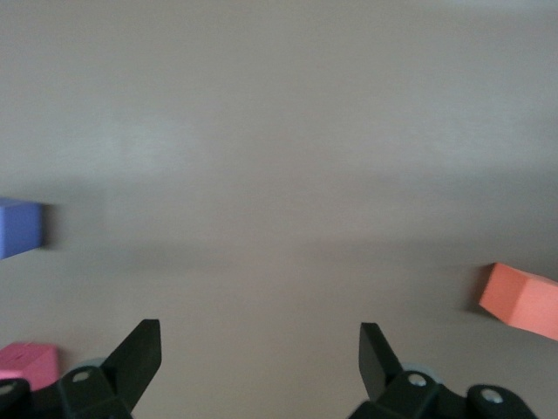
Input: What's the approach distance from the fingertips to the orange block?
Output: ~19.9 cm
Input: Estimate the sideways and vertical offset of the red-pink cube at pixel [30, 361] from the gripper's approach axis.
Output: Left by 30.1 cm and down by 14.3 cm
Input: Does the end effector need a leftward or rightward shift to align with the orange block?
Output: Right
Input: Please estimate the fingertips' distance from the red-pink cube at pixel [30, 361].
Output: ~41.0 cm
